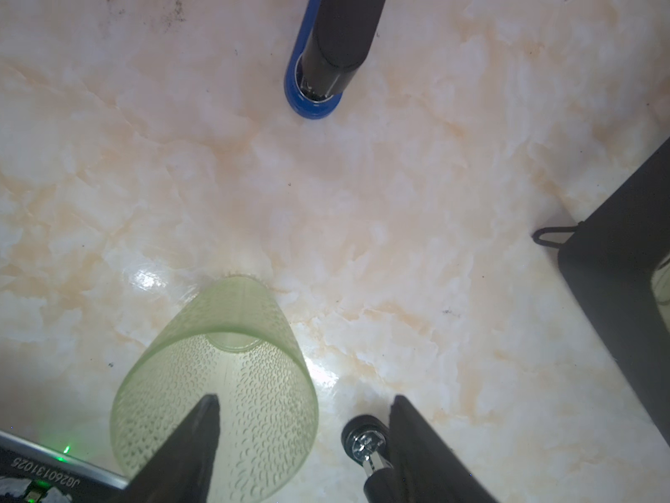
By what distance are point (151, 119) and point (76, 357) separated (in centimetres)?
15.5

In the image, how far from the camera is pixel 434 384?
253mm

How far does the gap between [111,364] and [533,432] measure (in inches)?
14.72

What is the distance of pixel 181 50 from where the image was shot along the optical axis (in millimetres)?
153

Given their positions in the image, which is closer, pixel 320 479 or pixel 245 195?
pixel 245 195

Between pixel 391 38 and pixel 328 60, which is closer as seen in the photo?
pixel 328 60

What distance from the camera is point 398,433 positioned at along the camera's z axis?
0.088 meters

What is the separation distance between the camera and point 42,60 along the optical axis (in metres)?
0.136

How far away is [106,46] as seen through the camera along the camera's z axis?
0.143 meters

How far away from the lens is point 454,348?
0.250m

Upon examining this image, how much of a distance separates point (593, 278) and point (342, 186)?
0.174 m

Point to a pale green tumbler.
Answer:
[217, 387]

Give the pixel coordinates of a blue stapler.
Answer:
(319,65)

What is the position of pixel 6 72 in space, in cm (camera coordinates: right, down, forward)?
(-18.0, -9.2, 13.2)

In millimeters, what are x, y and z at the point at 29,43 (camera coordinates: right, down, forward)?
(-166, -106, 133)

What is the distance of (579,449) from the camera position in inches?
12.49

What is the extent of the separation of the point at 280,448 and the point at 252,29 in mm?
211

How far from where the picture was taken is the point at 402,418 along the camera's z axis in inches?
3.35

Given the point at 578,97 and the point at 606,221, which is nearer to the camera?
the point at 606,221
